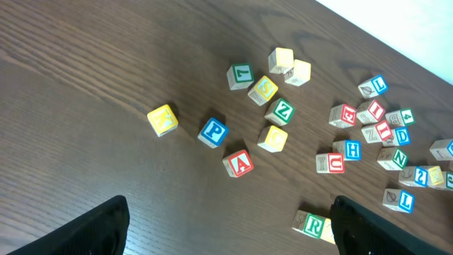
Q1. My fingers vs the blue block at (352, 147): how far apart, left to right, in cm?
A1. 20.3cm right

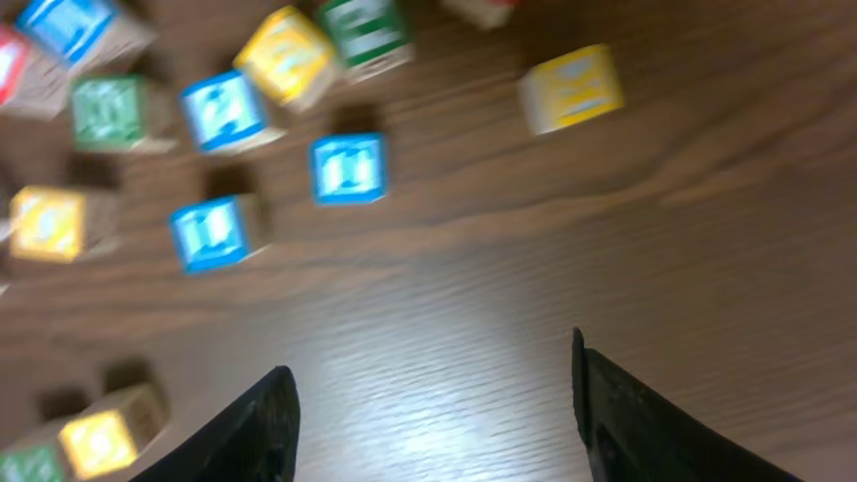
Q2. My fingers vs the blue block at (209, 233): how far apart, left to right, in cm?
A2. 10.3cm left

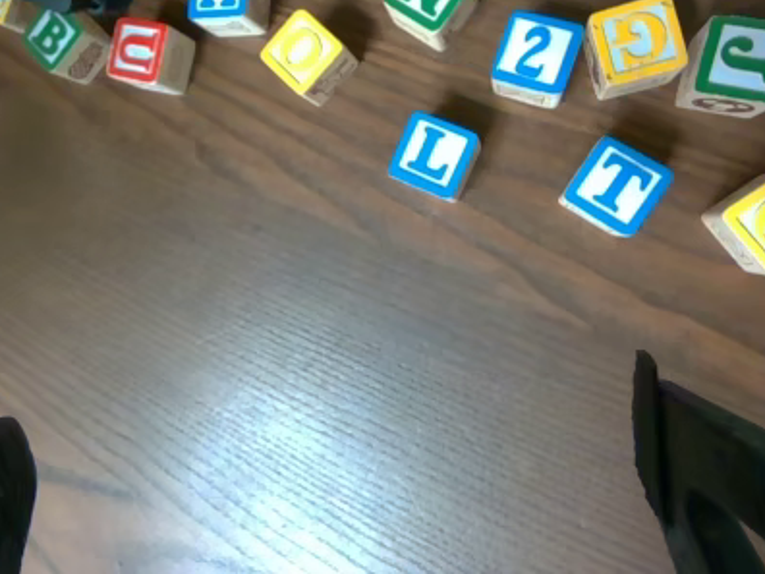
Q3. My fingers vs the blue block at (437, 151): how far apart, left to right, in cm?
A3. 5.2cm right

